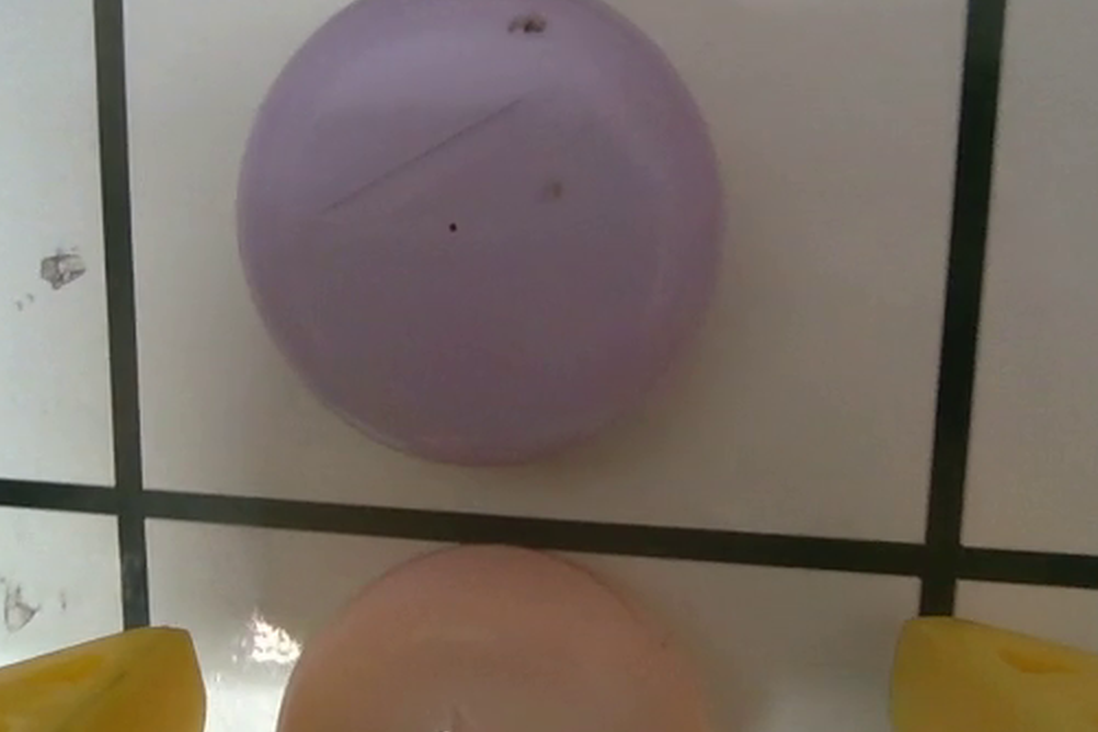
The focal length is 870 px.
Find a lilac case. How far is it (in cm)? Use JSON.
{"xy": [478, 213], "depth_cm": 8.1}
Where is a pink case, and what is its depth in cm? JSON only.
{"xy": [494, 713], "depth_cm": 9.1}
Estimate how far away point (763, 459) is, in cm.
9.8
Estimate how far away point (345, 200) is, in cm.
8.3
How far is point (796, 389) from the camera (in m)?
0.097
